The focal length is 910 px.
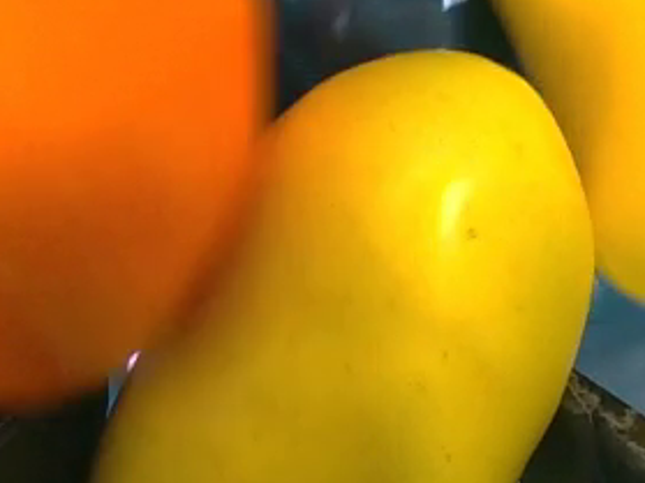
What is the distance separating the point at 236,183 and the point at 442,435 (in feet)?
0.12

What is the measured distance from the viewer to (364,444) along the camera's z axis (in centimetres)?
10.0

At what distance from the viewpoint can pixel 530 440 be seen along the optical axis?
113mm

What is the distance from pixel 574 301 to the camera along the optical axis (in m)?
0.11

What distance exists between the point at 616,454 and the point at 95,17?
73mm

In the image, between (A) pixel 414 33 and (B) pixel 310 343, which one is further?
(A) pixel 414 33

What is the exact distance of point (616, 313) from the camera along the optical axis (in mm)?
177

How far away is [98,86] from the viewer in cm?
8.8

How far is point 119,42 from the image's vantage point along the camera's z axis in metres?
0.09

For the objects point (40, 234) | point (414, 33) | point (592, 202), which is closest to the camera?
point (40, 234)

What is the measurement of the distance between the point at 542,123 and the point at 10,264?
0.203 ft

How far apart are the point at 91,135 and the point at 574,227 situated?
0.06m

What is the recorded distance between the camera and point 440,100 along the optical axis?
10.3cm

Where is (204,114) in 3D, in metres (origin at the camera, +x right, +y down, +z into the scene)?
(-0.013, -0.013, 0.097)

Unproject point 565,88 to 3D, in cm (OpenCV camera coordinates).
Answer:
(3.3, -2.0, 12.2)

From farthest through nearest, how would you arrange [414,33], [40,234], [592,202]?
[414,33]
[592,202]
[40,234]

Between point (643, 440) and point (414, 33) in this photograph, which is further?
point (414, 33)

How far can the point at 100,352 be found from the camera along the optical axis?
0.10 meters

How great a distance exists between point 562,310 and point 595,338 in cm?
7.6

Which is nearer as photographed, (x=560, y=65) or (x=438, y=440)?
(x=438, y=440)

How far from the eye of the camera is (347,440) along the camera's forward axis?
100 millimetres

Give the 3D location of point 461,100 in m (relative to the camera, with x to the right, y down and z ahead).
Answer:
(0.016, -0.016, 0.103)
